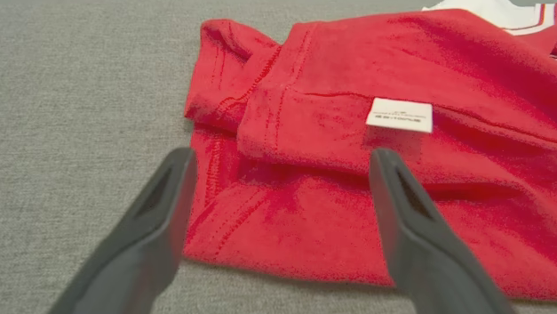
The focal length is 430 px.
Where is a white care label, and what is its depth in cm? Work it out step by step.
Position in the image: (393, 114)
Edge pixels: (371, 110), (432, 118)
Apparent span = √((432 - 371)² + (118 - 110)²) = 62 px
Real span ≈ 2.5 cm
Depth = focal length × real span / apparent span = 430 × 2.5 / 62 = 17.3 cm
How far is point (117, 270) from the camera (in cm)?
7.1
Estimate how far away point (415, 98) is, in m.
0.199
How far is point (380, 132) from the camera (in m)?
0.182
